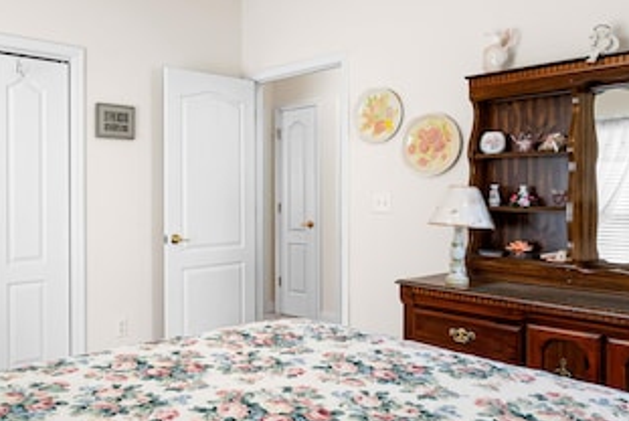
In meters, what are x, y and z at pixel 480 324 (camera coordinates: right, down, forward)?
(0.68, 0.49, 2.78)

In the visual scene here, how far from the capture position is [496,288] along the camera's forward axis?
292cm

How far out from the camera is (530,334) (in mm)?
2631

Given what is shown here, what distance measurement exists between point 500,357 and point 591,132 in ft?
3.53

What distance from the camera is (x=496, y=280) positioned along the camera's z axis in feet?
10.2

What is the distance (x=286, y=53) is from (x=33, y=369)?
10.1ft

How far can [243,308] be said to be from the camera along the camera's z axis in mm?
4309

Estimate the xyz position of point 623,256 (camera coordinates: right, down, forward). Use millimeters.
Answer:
(1267, 191, 2858)

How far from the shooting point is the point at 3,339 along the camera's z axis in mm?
3118

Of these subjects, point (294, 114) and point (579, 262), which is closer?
point (579, 262)

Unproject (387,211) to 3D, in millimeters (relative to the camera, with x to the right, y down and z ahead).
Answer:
(393, 4, 3639)

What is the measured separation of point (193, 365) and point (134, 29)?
2747 mm

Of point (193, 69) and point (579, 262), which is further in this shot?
point (193, 69)

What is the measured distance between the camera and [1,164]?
10.1ft

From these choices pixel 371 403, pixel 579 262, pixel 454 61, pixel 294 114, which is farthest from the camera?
pixel 294 114

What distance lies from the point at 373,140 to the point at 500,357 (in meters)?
1.48

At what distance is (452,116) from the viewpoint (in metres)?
3.38

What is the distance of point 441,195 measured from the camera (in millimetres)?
3425

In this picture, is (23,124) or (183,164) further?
(183,164)

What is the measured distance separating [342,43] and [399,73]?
48 cm

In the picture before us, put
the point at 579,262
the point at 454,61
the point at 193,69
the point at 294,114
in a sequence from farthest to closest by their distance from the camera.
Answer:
1. the point at 294,114
2. the point at 193,69
3. the point at 454,61
4. the point at 579,262

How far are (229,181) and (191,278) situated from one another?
76cm

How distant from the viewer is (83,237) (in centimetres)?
342
